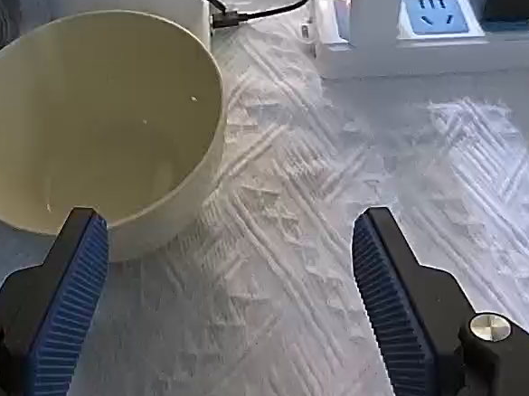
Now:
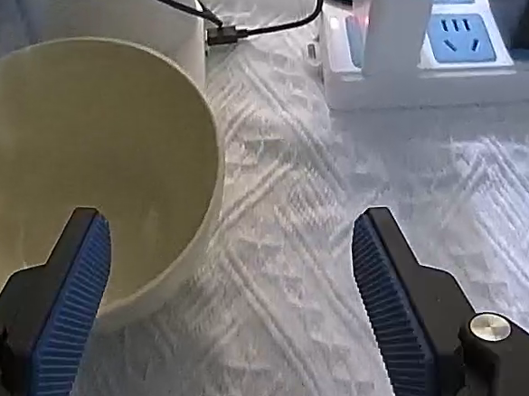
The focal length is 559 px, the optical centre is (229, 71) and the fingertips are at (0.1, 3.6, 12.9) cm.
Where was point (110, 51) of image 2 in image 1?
[129, 20]
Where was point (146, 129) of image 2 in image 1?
[160, 90]
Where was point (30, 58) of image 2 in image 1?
[57, 30]
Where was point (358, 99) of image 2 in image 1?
[346, 69]
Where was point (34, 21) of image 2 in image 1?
[60, 8]
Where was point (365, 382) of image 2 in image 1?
[357, 311]
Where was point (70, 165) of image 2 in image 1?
[93, 124]
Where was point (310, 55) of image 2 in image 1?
[303, 35]
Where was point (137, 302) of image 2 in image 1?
[147, 226]
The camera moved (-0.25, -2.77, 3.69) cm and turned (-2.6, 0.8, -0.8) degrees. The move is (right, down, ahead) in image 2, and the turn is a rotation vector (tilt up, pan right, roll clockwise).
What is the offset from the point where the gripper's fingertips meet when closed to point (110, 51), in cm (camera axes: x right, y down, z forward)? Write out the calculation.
Same point in image 1: (129, 20)
Lens distortion: small
With the camera's turn undone = (129, 20) rotated by (2.6, -0.8, 0.8) degrees = (121, -7)
Parallax in y = -7 - 51 = -58 px
Pixels from centre = -7 - 71 = -78 px
Depth = (focal length * move down - pixels from centre * move ahead) / parallax = (559 * (-2.77) - (-78) * 3.69) / (-58) = (-1548.43 - (-287.82)) / (-58) = -1260.61 / (-58) = 21.7 cm
Right of the camera = (x - centre x) * depth / focal length = (110 - 229) * 21.7 / 559 = -4.6 cm
Down from the camera = (y - centre y) * depth / focal length = (51 - 71) * 21.7 / 559 = -0.8 cm
From the fingertips = (right, down, depth) - fingertips = (-4.6, -0.8, 21.7) - (0.1, 3.6, 12.9) = (-4.7, -4.4, 8.8) cm
Between the fingers? no
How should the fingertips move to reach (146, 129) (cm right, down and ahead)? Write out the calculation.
Same point in image 1: (160, 90)
Lens distortion: small
With the camera's turn undone = (160, 90) rotated by (2.6, -0.8, 0.8) degrees = (152, 64)
Parallax in y = 64 - 129 = -65 px
Pixels from centre = 64 - 71 = -7 px
Depth = (focal length * move down - pixels from centre * move ahead) / parallax = (559 * (-2.77) - (-7) * 3.69) / (-65) = (-1548.43 - (-25.83)) / (-65) = -1522.6 / (-65) = 23.4 cm
Right of the camera = (x - centre x) * depth / focal length = (146 - 229) * 23.4 / 559 = -3.5 cm
Down from the camera = (y - centre y) * depth / focal length = (129 - 71) * 23.4 / 559 = 2.4 cm
From the fingertips = (right, down, depth) - fingertips = (-3.5, 2.4, 23.4) - (0.1, 3.6, 12.9) = (-3.6, -1.2, 10.5) cm
Between the fingers? no
